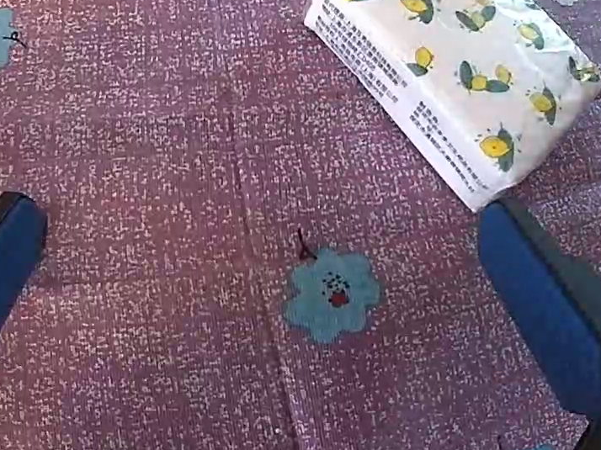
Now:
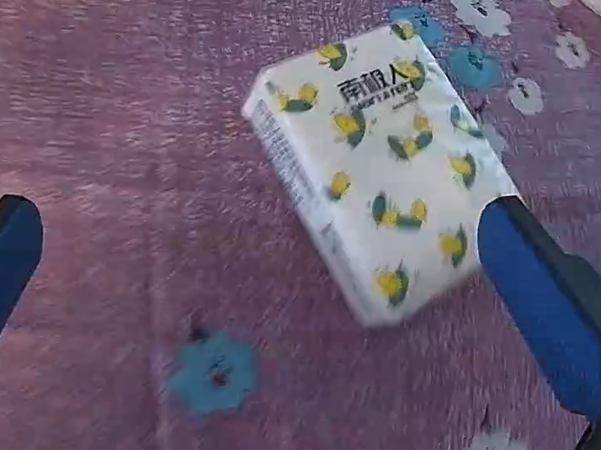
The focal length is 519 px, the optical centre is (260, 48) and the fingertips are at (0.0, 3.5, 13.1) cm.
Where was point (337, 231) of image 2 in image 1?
[430, 108]
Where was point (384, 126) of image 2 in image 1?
[449, 3]
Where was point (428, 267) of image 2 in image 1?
[526, 127]
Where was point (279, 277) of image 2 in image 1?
[376, 179]
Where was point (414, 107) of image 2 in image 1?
out of view
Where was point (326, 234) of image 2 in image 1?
[417, 118]
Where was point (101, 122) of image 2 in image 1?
[162, 57]
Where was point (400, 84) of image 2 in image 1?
out of view
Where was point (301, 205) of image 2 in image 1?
[385, 97]
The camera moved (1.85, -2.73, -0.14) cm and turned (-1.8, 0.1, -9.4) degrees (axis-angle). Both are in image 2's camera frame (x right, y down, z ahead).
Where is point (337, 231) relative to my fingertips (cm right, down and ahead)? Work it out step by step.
Match in image 1: (430, 108)
Lens distortion: small
With the camera's turn undone = (430, 108) rotated by (1.8, -0.1, 9.4) degrees = (418, 118)
Disparity in y = 118 - 231 = -113 px
Pixels from centre = 118 - 48 = 70 px
Depth = (focal length * move down - pixels from centre * move ahead) / disparity = (519 * (-2.73) - 70 * (-0.14)) / (-113) = (-1416.87 - (-9.8)) / (-113) = -1407.07 / (-113) = 12.5 cm
Right of the camera: about 2.0 cm
Down from the camera: about 4.7 cm
Offset = (right, down, depth) - fingertips = (2.0, 4.7, 12.5) - (0.0, 3.5, 13.1) = (2.0, 1.2, -0.6) cm
Between the fingers? yes
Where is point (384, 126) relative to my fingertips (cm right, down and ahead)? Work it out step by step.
Match in image 1: (449, 3)
Lens distortion: small
With the camera's turn undone = (449, 3) rotated by (1.8, -0.1, 9.4) degrees = (455, 18)
Disparity in y = 18 - 126 = -108 px
Pixels from centre = 18 - 48 = -30 px
Depth = (focal length * move down - pixels from centre * move ahead) / disparity = (519 * (-2.73) - (-30) * (-0.14)) / (-108) = (-1416.87 - 4.2) / (-108) = -1421.07 / (-108) = 13.2 cm
Right of the camera = (x - centre x) * depth / focal length = (384 - 260) * 13.2 / 519 = 3.2 cm
Down from the camera = (y - centre y) * depth / focal length = (126 - 48) * 13.2 / 519 = 2.0 cm
Offset = (right, down, depth) - fingertips = (3.2, 2.0, 13.2) - (0.0, 3.5, 13.1) = (3.2, -1.5, 0.1) cm
Between the fingers? maybe
